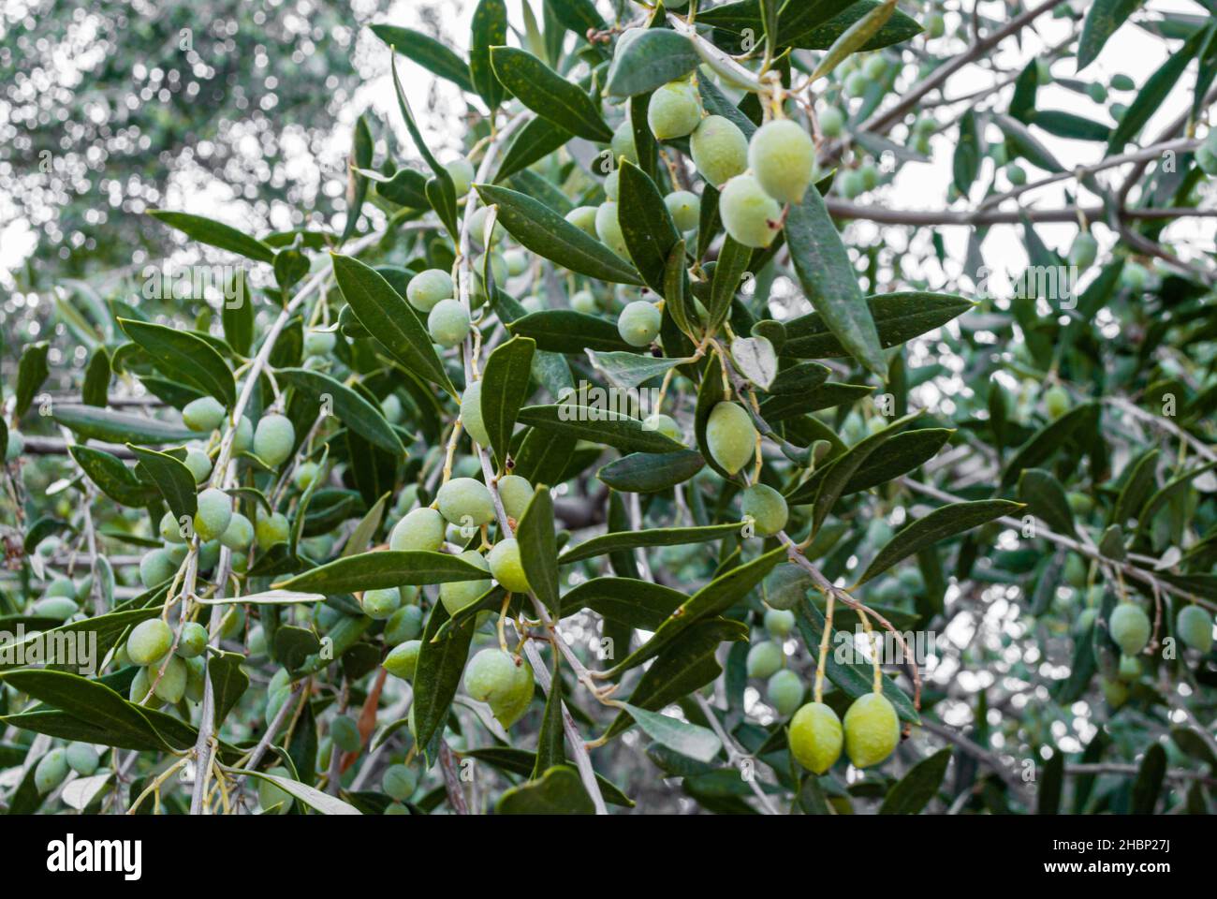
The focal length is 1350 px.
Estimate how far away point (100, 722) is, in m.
0.406
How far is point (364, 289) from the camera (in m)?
0.426
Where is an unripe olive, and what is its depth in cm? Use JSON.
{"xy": [783, 160], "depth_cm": 32.2}
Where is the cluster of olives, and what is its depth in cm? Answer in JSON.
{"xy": [158, 658], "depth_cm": 43.1}
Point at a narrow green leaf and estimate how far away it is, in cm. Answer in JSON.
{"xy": [382, 571], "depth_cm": 36.5}
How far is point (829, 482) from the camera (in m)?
0.426
